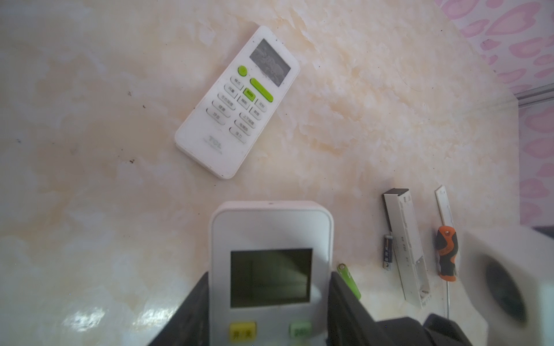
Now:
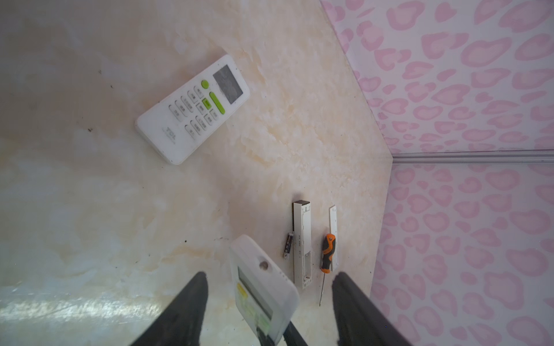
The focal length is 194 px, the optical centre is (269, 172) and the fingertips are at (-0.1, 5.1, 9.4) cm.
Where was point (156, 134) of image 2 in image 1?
[198, 148]
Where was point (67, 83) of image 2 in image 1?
[99, 115]
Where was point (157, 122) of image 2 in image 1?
[197, 132]
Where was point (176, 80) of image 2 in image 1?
[210, 77]
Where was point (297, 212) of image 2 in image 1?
[393, 206]
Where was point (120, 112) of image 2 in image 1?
[157, 132]
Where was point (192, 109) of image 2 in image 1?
[233, 107]
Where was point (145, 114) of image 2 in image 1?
[182, 126]
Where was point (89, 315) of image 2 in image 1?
out of view
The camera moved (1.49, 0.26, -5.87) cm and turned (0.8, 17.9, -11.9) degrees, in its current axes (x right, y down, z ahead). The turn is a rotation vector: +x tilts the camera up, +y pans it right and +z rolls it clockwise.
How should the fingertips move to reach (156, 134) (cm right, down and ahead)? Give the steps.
Match in image 1: (198, 148)
Lens distortion: small
Corrected for the turn = (198, 148) rotated by (-0.8, -17.9, 11.9) degrees = (126, 123)
Shift in x = 126 - 156 = -30 px
Pixels from centre = 126 - 269 = -143 px
Depth = (focal length * move right - pixels from centre * move ahead) / shift = (194 * 1.49 - (-143) * (-5.87)) / (-30) = (289.06 - 839.41) / (-30) = -550.35 / (-30) = 18.3 cm
Right of the camera ≈ -10.7 cm
Down from the camera ≈ -3.4 cm
From the fingertips = (right, down, depth) - fingertips = (-10.7, -3.4, 18.3) - (-0.1, 5.1, 9.4) = (-10.6, -8.5, 8.9) cm
Between the fingers? no
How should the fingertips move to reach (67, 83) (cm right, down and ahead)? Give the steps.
Match in image 1: (99, 115)
Lens distortion: small
Corrected for the turn = (99, 115) rotated by (-0.8, -17.9, 11.9) degrees = (-26, 37)
Shift in x = -26 - 67 = -93 px
Pixels from centre = -26 - 269 = -295 px
Depth = (focal length * move right - pixels from centre * move ahead) / shift = (194 * 1.49 - (-295) * (-5.87)) / (-93) = (289.06 - 1731.65) / (-93) = -1442.59 / (-93) = 15.5 cm
Right of the camera ≈ -16.3 cm
Down from the camera ≈ -6.8 cm
From the fingertips = (right, down, depth) - fingertips = (-16.3, -6.8, 15.5) - (-0.1, 5.1, 9.4) = (-16.2, -11.9, 6.1) cm
Between the fingers? no
